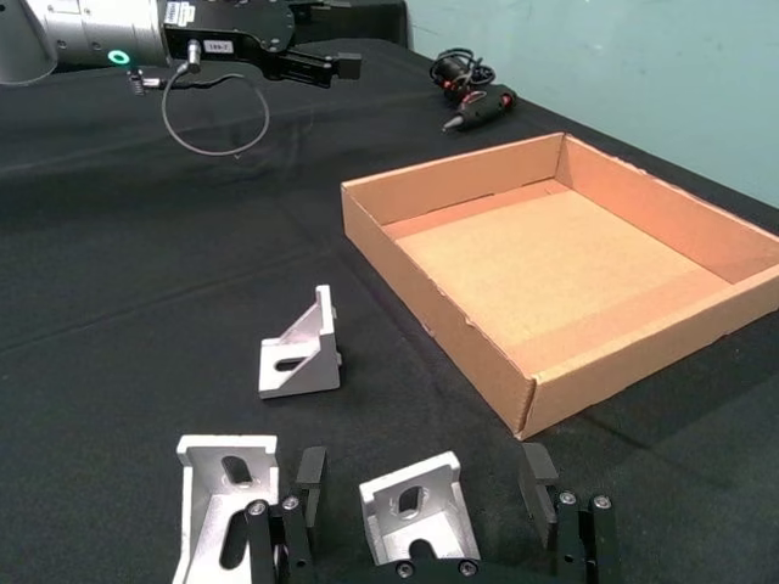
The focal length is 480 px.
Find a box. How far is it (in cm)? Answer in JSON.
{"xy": [564, 273], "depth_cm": 31.5}
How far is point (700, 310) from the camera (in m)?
0.23
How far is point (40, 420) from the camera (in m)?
0.23
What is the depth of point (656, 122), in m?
0.74
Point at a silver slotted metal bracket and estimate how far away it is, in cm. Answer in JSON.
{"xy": [415, 504], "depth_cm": 18.1}
